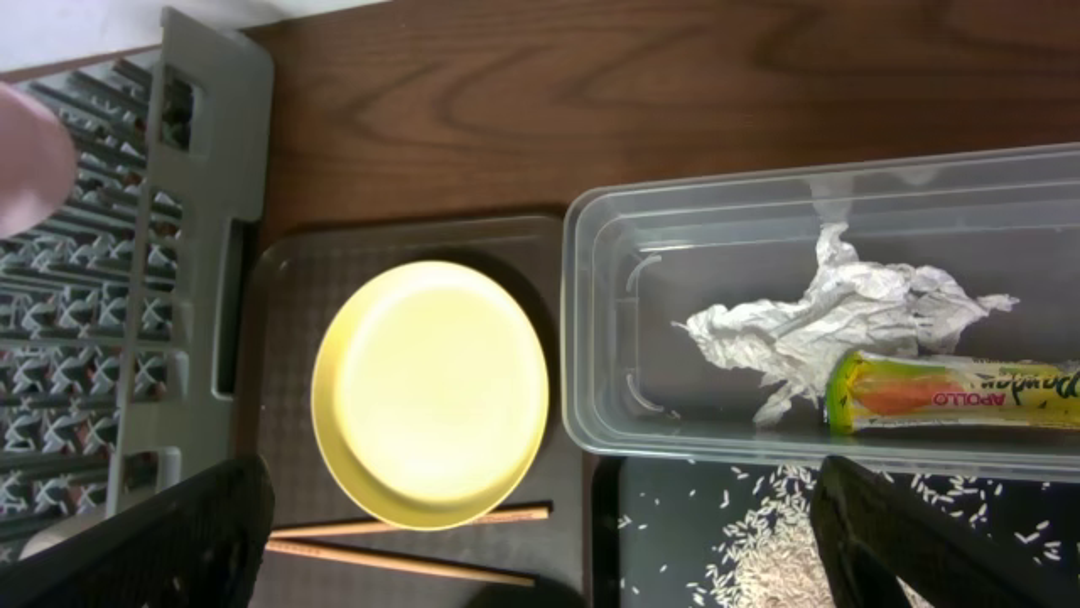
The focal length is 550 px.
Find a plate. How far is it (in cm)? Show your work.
Pixel: (429, 382)
Endpoints: (429, 262), (429, 529)
Size in pixels = 529 - 262 = 267 px
Real size ~ 18.6 cm
Depth = focal length * real size / size in pixels = 550 * 18.6 / 267 = 38.3 cm
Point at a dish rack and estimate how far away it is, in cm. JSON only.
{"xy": [159, 149], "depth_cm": 39.8}
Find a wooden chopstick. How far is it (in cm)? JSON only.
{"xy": [350, 556], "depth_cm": 40.5}
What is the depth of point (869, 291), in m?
0.298
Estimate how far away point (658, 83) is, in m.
0.385
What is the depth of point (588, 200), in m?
0.279
